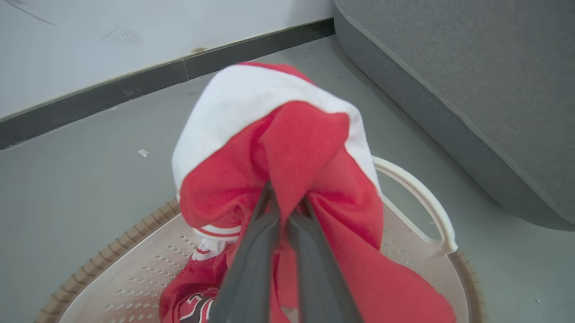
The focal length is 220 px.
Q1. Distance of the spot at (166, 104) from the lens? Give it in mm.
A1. 393 mm

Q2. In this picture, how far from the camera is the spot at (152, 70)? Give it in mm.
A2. 375 mm

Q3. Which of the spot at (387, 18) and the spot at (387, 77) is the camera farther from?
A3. the spot at (387, 77)

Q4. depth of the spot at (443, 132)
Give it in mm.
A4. 341 mm

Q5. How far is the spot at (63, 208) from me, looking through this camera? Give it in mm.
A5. 280 mm

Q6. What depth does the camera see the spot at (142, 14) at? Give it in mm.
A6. 304 mm

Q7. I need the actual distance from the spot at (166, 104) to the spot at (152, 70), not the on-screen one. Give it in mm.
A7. 60 mm

